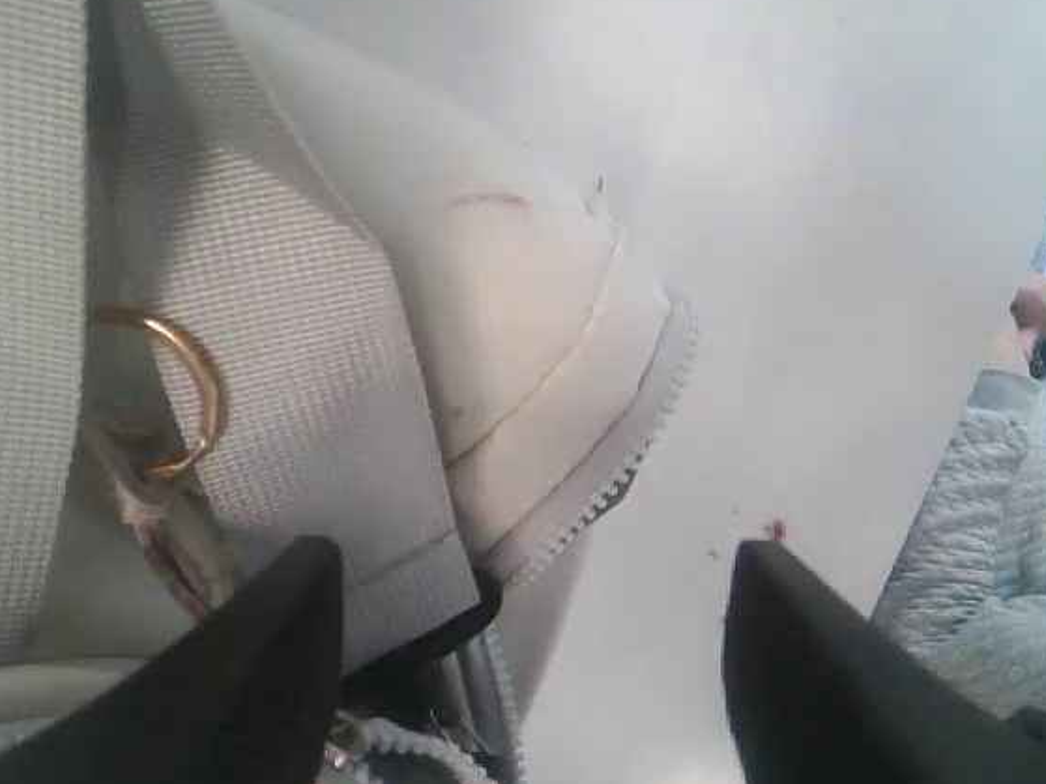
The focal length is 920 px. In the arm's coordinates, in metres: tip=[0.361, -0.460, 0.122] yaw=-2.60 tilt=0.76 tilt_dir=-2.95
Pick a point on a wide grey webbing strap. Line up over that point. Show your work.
Wide grey webbing strap: pixel (244, 249)
Where the gripper would land: (321, 402)
Offset right in the image ~ -0.005 m
Offset up in the image ~ 0.026 m
Image right, in the arm's axes = (cos(yaw), sin(yaw)) = (cos(-2.60), sin(-2.60)) = (-0.857, -0.516)
Image up, in the arm's axes = (-sin(yaw), cos(yaw)) = (0.516, -0.857)
Move = offset right * image right + offset up * image up = -0.005 * (-0.857, -0.516) + 0.026 * (0.516, -0.857) = (0.018, -0.020) m
New position = tip + move = (0.361, -0.460) + (0.018, -0.020) = (0.379, -0.480) m
Length of the move = sqrt(0.018**2 + (-0.020)**2) = 0.027 m
Lined up before the move (within 0.02 m)? 0.027 >= 0.02, so no
